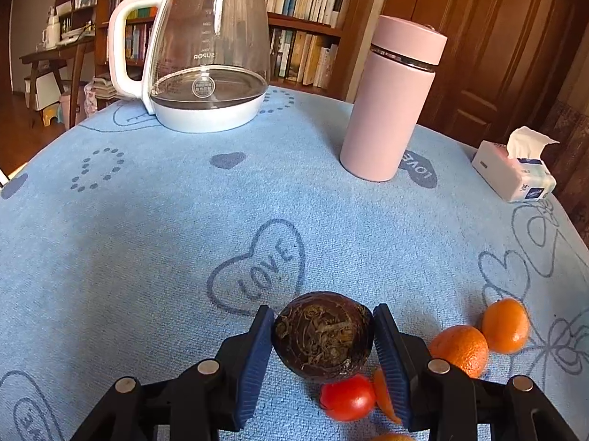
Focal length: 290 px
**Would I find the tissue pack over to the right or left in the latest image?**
right

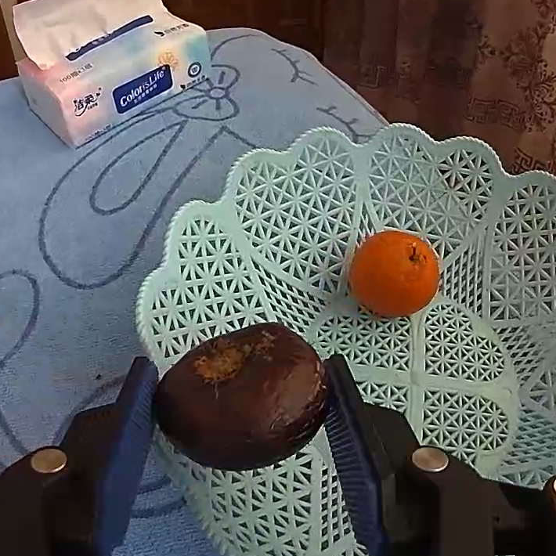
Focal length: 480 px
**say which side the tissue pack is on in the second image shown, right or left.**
left

